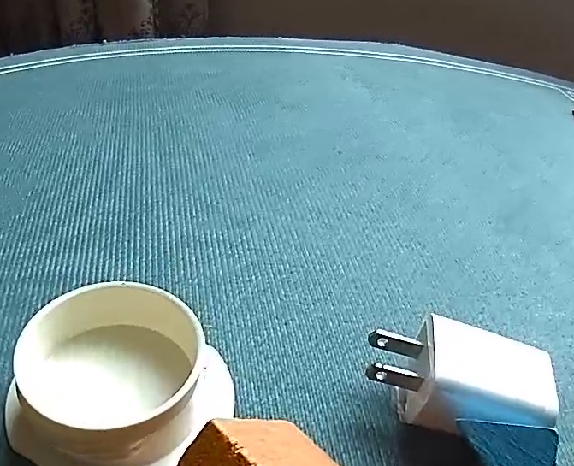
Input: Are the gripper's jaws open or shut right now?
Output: Open
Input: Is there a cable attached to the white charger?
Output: No
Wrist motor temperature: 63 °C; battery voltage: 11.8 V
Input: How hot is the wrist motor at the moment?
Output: 63 °C
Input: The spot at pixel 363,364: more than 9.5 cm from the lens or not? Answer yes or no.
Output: yes
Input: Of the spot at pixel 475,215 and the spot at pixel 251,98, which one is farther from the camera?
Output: The more distant is the spot at pixel 251,98.
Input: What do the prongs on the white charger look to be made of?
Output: Metal
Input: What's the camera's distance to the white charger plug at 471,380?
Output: About 13.2 cm from the camera.
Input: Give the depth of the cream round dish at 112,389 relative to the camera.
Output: It's 12.7 cm away.
